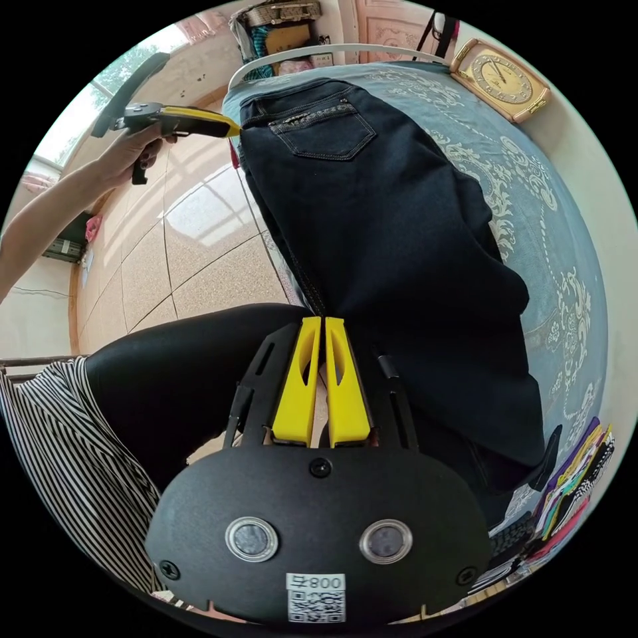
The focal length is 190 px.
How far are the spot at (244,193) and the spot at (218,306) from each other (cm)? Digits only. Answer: 58.4
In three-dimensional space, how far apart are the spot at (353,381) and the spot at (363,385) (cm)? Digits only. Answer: 0.4
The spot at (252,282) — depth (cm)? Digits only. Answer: 71.7
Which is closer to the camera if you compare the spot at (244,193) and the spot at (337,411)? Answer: spot at (337,411)
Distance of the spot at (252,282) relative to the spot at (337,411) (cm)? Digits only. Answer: 74.3
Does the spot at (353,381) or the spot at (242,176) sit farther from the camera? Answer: spot at (242,176)
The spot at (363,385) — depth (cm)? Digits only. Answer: 7.6
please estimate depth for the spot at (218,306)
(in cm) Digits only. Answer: 72.2
